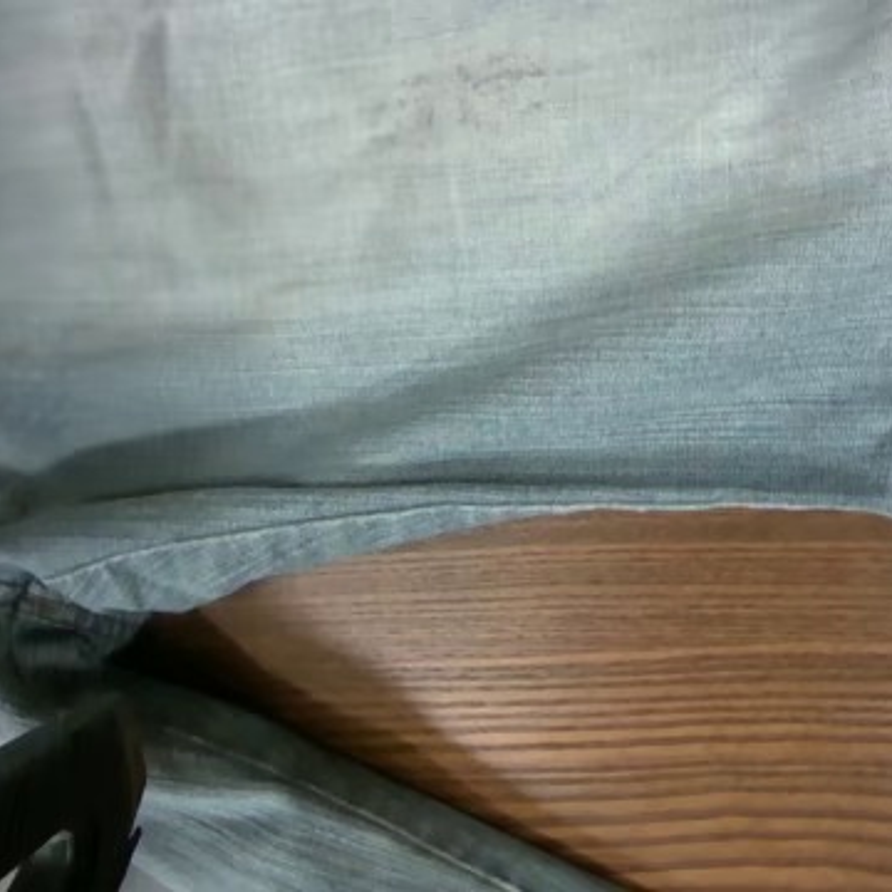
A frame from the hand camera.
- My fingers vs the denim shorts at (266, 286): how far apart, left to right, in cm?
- left by 8.1 centimeters
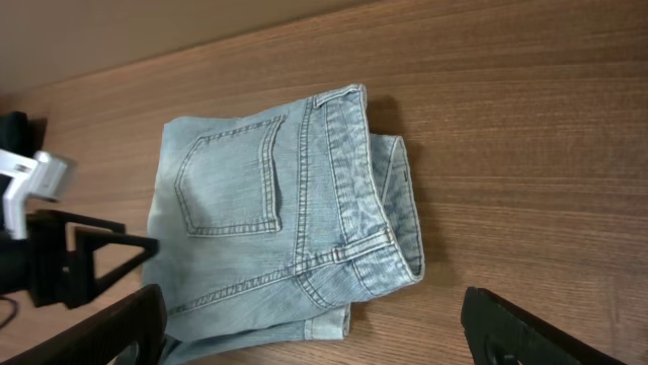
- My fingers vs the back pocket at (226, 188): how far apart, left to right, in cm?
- left by 10.1 centimeters
